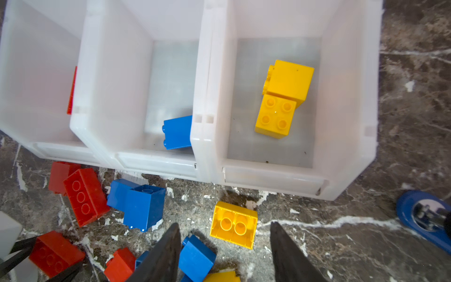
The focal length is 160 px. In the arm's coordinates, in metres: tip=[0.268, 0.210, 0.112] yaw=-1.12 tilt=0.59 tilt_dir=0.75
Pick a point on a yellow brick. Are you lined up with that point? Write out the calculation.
Yellow brick: at (234, 224)
Going straight down, the gripper lands at: (239, 192)
Offset right in the image ≈ -0.005 m
Offset up in the image ≈ -0.028 m
Image right, in the arm's axes = (cos(yaw), sin(yaw)) = (cos(-1.12), sin(-1.12)) = (0.436, -0.900)
Image up, in the arm's axes = (-sin(yaw), cos(yaw)) = (0.900, 0.436)
Move = offset right × image right + offset up × image up = -0.005 × (0.436, -0.900) + (-0.028) × (0.900, 0.436) = (-0.027, -0.008) m
Goal = tip + move = (0.268, 0.210) + (-0.027, -0.008) = (0.241, 0.202) m
Distance to move = √((-0.027)² + (-0.008)²) = 0.028 m
Lined up (within 0.02 m)? 0.028 ≥ 0.02, so no
